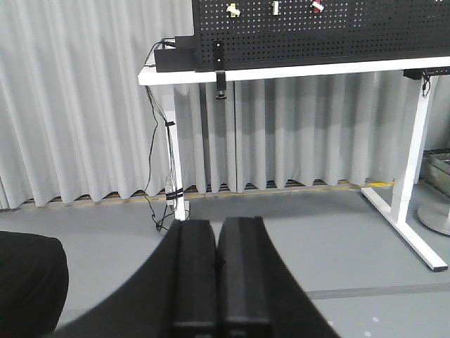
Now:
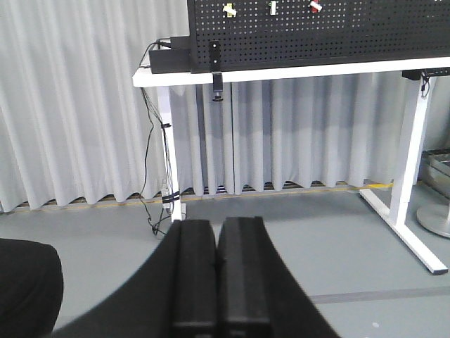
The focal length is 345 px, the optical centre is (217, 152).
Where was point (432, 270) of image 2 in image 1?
[432, 267]
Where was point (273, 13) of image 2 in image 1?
[275, 13]
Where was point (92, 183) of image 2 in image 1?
[97, 181]
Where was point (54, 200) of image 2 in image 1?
[59, 197]
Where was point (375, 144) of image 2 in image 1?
[377, 143]
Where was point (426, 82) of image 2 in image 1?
[427, 81]
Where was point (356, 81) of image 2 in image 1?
[358, 80]
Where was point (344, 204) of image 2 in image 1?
[346, 202]
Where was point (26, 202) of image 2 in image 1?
[32, 199]
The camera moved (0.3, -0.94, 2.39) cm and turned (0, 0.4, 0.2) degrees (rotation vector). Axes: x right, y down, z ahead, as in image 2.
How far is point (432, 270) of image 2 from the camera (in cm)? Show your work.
Match in image 1: (432, 267)
Lens distortion: small
With the camera's turn undone = (432, 267) rotated by (0, -0.4, -0.2) degrees = (429, 266)
Parallax in y = 266 - 270 = -4 px, too small to triangulate
Depth: about 140.0 cm
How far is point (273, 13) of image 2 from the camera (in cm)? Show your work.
Match in image 1: (275, 13)
Lens distortion: small
With the camera's turn undone = (275, 13) rotated by (0, -0.4, -0.2) degrees = (272, 13)
Parallax in x = 272 - 273 = -1 px, too small to triangulate
Depth: about 100.7 cm
